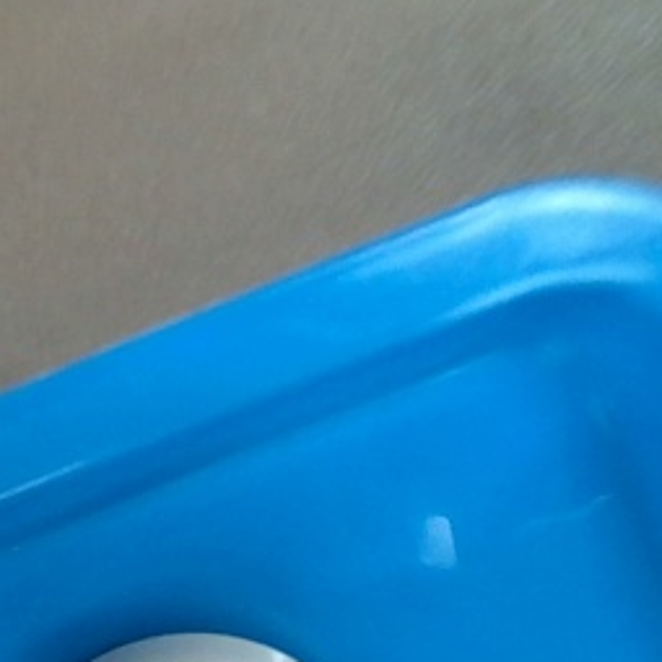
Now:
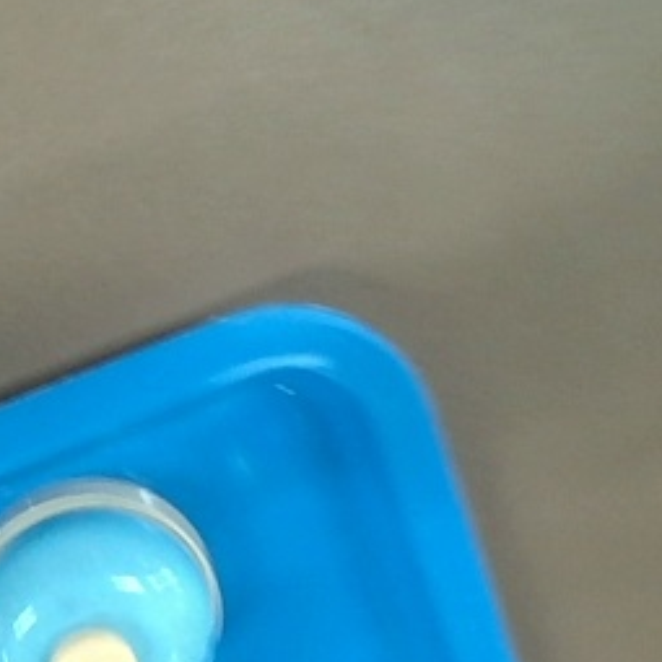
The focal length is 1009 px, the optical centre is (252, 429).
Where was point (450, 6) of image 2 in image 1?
out of view
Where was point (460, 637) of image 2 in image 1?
out of view
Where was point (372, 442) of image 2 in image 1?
out of view
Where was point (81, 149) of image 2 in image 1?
out of view
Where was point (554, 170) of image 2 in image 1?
out of view
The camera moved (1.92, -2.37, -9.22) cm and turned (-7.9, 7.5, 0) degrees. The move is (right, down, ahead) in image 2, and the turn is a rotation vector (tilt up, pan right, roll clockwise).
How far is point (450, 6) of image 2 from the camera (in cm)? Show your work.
In image 1: out of view, so can't triangulate
Estimated depth ≈ 24.1 cm
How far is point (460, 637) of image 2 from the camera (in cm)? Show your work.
In image 1: out of view, so can't triangulate
Estimated depth ≈ 25.0 cm
